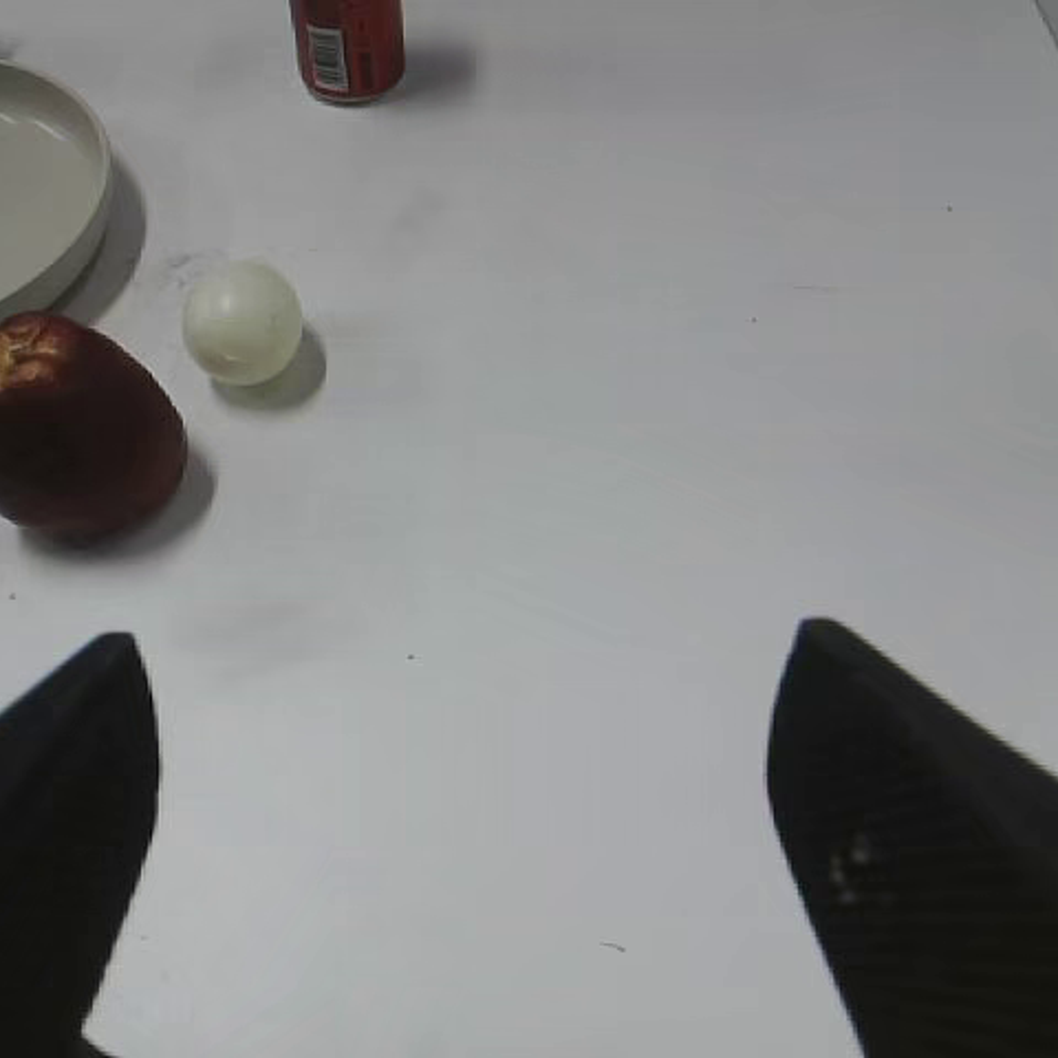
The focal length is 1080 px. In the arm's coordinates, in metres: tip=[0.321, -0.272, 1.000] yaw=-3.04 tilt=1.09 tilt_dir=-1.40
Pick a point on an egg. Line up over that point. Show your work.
Egg: pixel (243, 322)
Going straight down, the gripper lands: below the picture
Error right in the picture ≈ -0.100 m
Error up in the picture ≈ 0.243 m
Picture right, in the arm's axes = (cos(yaw), sin(yaw)) = (cos(-3.04), sin(-3.04)) = (-0.995, -0.101)
Picture up, in the arm's axes = (-sin(yaw), cos(yaw)) = (0.101, -0.995)
Move = error right × picture right + error up × picture up = -0.100 × (-0.995, -0.101) + 0.243 × (0.101, -0.995) = (0.124, -0.232) m
New position = tip + move = (0.321, -0.272) + (0.124, -0.232) = (0.445, -0.504) m
Length of the move = √(0.124² + (-0.232)²) = 0.263 m
Lined up before the move (within 0.02 m)? 0.263 ≥ 0.02, so no
